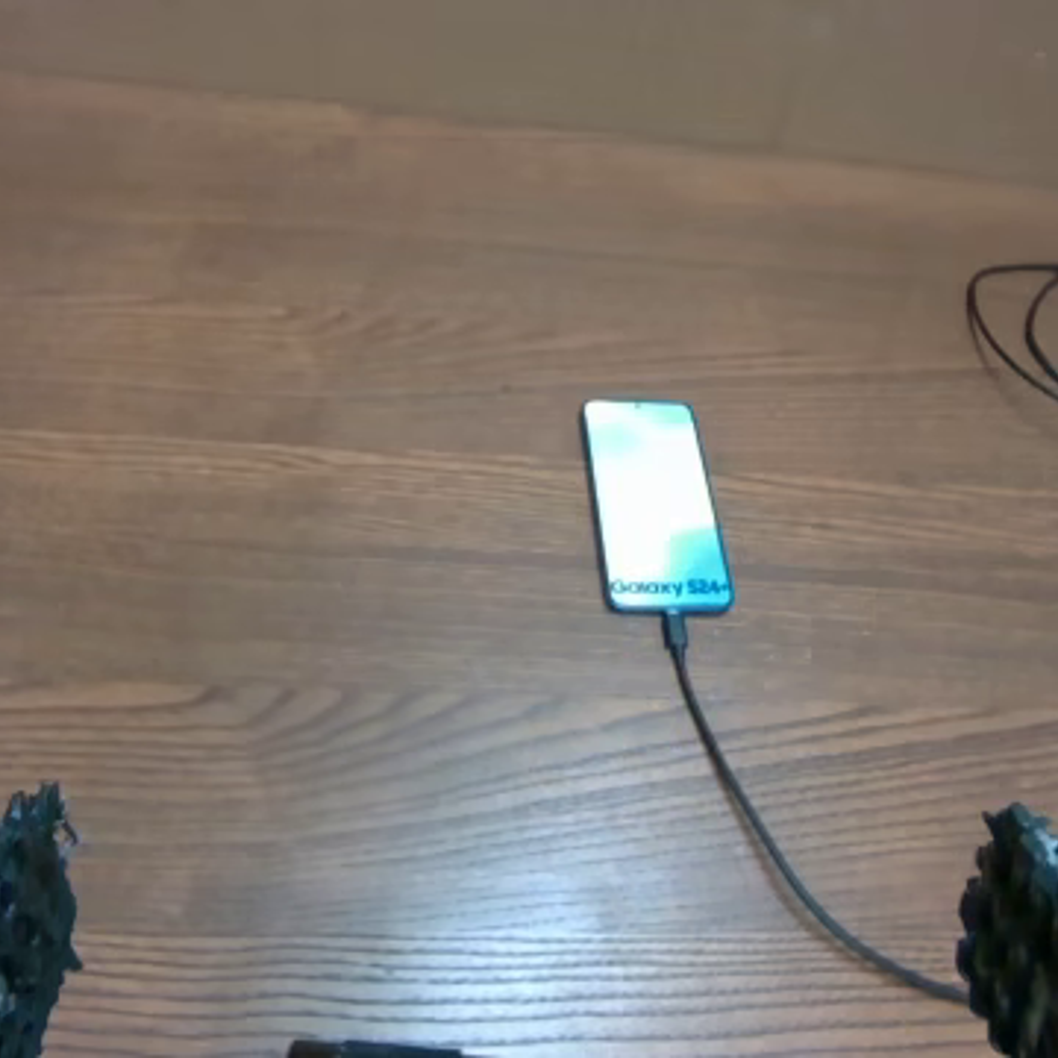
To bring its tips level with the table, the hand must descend 36.5 centimeters.
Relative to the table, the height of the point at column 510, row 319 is 0.0 centimeters.
